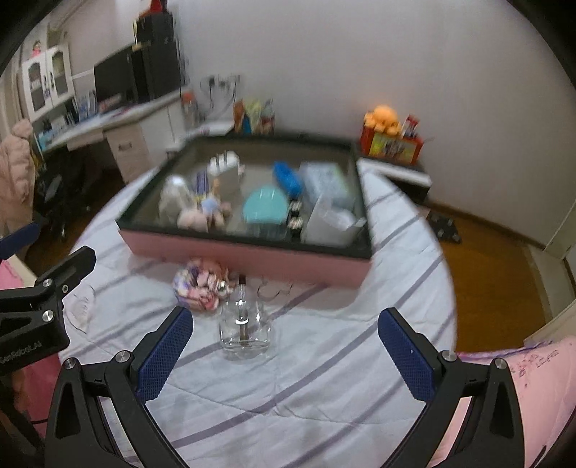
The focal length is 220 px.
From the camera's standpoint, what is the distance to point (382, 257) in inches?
9.56

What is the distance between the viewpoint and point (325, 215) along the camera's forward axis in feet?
0.69

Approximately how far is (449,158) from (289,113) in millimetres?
1105

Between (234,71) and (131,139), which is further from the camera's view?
(234,71)

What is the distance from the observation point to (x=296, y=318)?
0.20 metres

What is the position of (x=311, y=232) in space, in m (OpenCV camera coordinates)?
(0.029, -0.014, 0.225)

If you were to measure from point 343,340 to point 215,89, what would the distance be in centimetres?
146.7

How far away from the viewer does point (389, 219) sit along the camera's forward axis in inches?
11.25

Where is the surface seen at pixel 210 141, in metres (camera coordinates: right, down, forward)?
(-0.132, -0.189, 0.351)

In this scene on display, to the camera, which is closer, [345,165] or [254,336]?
[254,336]

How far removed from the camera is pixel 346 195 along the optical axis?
26.1cm

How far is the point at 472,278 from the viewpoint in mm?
1026

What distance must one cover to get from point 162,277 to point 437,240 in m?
1.50

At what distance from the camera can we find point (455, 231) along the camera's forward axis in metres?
1.27

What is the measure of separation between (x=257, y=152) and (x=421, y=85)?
1216 mm

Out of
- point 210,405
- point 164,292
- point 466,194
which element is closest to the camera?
point 210,405

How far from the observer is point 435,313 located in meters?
0.19
